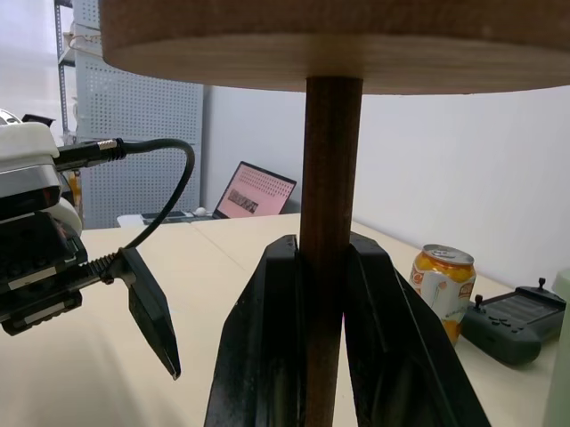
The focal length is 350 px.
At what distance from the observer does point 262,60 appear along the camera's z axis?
0.199 ft

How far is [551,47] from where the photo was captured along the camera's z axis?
49mm

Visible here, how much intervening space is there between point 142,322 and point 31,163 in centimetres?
9.4

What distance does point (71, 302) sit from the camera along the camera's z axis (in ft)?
0.605

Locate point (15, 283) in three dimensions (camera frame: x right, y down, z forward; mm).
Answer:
(-118, 31, 155)

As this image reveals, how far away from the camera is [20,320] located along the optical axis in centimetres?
16.8

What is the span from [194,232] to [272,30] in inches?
23.99

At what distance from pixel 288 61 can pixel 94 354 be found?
1.091 ft

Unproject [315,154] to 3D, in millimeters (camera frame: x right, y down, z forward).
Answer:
(8, -13, 78)

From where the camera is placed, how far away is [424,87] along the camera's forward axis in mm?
87

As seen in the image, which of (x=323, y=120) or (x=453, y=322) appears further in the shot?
(x=453, y=322)

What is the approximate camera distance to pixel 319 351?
3.41 inches

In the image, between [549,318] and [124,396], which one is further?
[549,318]

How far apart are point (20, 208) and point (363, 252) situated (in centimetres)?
13.4

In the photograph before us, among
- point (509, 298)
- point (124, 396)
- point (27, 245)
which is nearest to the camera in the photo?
point (27, 245)

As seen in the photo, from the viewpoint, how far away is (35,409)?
0.823 feet

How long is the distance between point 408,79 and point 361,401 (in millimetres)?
68

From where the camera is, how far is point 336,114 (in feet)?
0.244

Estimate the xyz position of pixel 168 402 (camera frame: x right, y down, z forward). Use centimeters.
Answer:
(-8.6, 14.6, 26.8)

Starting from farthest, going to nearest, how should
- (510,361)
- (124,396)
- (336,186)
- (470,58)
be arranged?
(510,361)
(124,396)
(336,186)
(470,58)

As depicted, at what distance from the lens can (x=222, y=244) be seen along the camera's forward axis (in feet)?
1.946

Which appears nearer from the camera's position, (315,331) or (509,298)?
(315,331)

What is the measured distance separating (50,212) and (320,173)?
152 millimetres
